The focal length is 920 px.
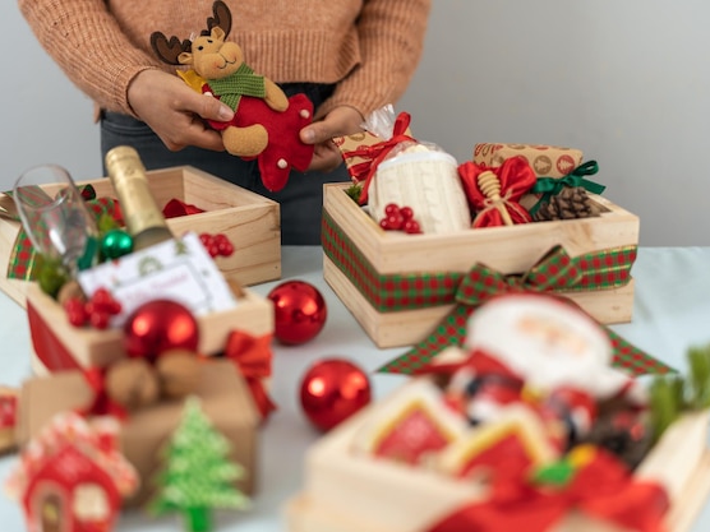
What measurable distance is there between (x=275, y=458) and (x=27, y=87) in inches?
65.8

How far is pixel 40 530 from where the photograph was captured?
746 millimetres

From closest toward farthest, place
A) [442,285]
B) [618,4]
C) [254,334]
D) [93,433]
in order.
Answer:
[93,433] → [254,334] → [442,285] → [618,4]

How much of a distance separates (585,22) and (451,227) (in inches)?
47.6

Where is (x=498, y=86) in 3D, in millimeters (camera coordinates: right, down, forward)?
(348, -436, 2240)

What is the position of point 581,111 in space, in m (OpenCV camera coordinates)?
(0.55, -0.38, 2.26)

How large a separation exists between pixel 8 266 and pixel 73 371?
460 mm

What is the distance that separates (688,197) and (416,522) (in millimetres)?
1848

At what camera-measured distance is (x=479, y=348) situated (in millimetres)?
791

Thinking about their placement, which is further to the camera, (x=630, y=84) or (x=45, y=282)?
(x=630, y=84)

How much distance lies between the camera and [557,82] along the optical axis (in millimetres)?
2236

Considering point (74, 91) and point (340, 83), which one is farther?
point (74, 91)

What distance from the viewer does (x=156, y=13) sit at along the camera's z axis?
156 centimetres

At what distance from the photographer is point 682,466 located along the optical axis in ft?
2.53

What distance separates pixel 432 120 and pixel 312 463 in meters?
1.67

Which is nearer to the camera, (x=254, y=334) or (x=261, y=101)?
(x=254, y=334)

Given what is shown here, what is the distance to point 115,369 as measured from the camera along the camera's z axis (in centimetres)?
79

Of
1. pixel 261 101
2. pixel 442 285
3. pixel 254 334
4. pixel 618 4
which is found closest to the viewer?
pixel 254 334

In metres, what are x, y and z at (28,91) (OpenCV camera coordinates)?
(-0.80, -0.43, 2.27)

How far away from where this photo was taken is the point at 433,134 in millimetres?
2308

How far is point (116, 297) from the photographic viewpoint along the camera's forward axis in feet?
3.00

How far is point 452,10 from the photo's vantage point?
7.18 feet

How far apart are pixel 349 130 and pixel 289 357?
1.82 feet
